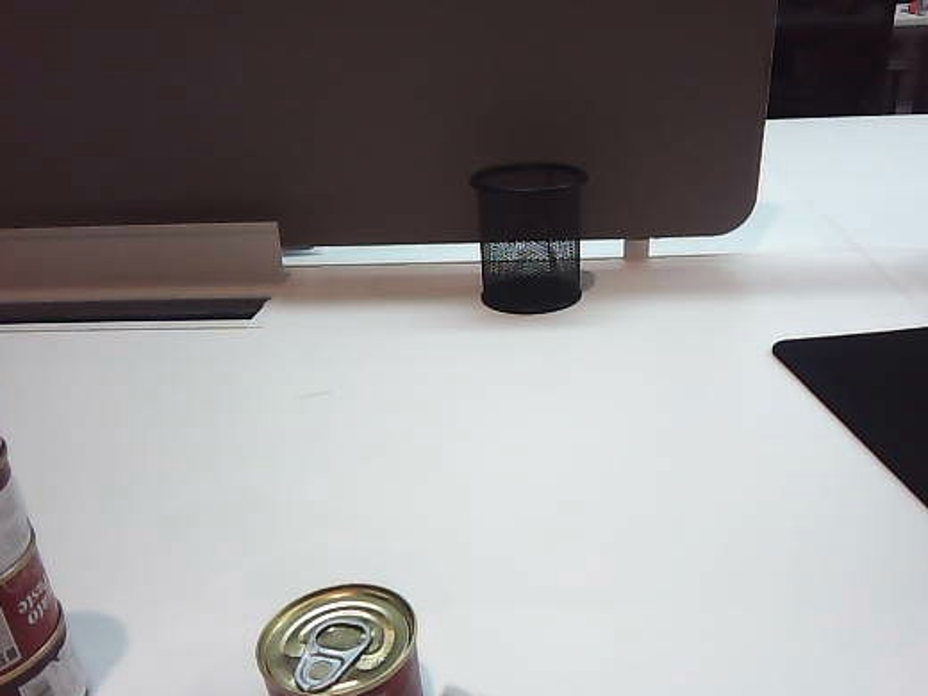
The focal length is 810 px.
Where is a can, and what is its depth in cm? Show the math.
Position in the image: (339, 668)
Opposite edges: (267, 685), (418, 671)
Size in the image = sqrt((418 - 267)**2 + (685 - 671)**2) = 152 px
Actual size ~ 5.0 cm
Distance = focal length * actual size / size in the image = 810 * 5.0 / 152 = 26.6 cm
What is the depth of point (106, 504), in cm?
42.9
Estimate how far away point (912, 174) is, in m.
1.006
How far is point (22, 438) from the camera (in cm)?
49.5
